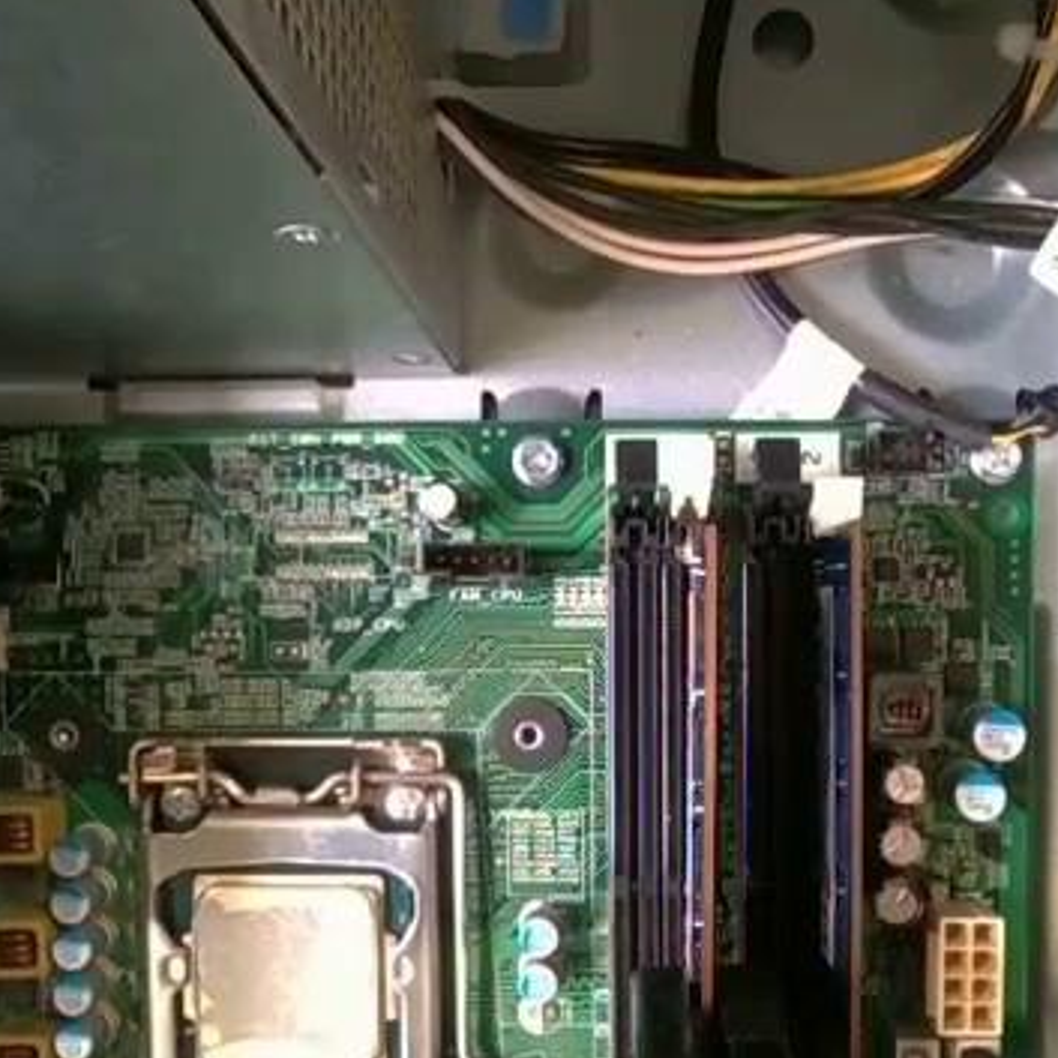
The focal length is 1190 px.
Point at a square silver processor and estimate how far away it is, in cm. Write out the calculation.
Location: (292, 951)
Endpoints: (197, 978), (386, 973)
Apparent span = sqrt((386 - 197)^2 + (978 - 973)^2) = 189 px
Actual span: about 3.0 cm
Distance = focal length * actual span / apparent span = 1190 * 3.0 / 189 = 18.9 cm
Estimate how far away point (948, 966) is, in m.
0.18
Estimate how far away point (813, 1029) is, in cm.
16.0
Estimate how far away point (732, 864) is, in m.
0.16
